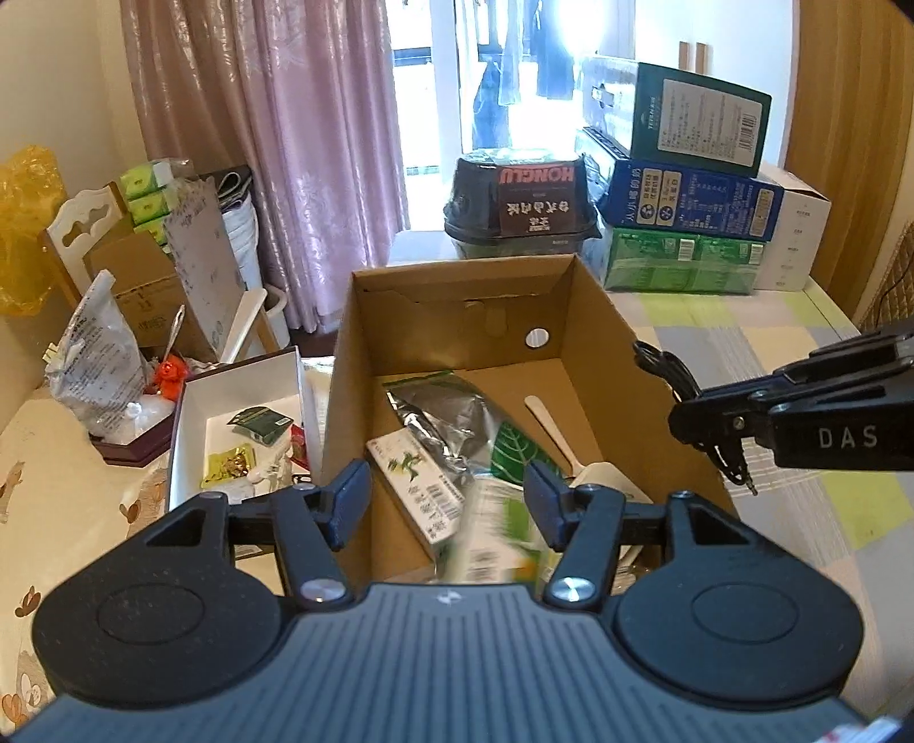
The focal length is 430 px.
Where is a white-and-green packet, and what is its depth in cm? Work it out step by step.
Location: (417, 486)
Edge pixels: (397, 498), (443, 470)
Size in the image = √((443 − 397)² + (498 − 470)²) = 54 px
Physical size ≈ 4.1 cm
Distance = focal length × physical size ÷ size in the image = 430 × 4.1 ÷ 54 = 32.6 cm
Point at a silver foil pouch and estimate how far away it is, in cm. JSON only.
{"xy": [440, 418], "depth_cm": 35.3}
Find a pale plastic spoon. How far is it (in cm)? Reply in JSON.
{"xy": [550, 426], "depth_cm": 38.4}
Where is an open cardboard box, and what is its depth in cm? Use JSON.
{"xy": [457, 320], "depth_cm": 41.0}
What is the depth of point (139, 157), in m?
1.239
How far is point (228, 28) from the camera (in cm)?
95.2
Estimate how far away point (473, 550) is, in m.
0.242
